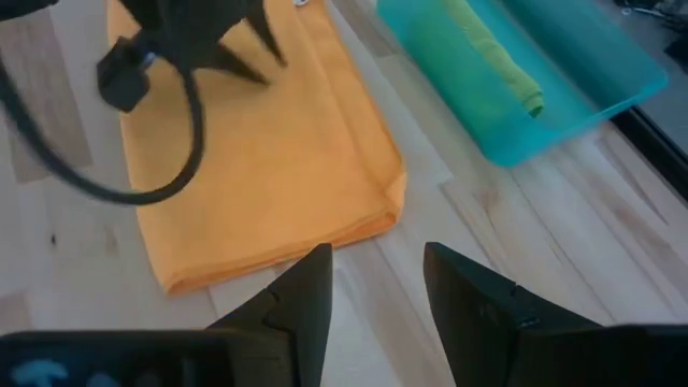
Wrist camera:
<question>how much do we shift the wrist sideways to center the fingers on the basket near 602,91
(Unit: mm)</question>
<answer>275 millimetres right</answer>
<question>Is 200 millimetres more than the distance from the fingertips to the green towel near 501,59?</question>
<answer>Nope</answer>
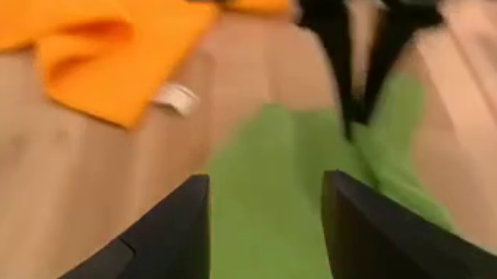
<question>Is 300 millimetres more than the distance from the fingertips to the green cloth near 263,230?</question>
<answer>Yep</answer>
